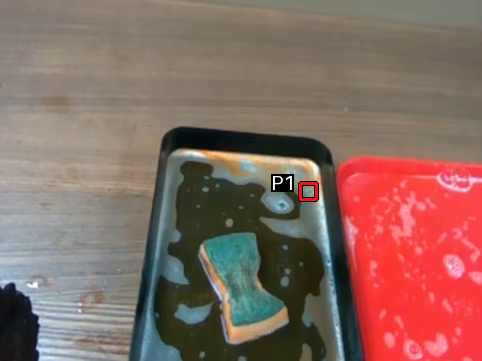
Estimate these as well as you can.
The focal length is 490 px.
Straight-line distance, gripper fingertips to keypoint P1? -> 44.8 centimetres
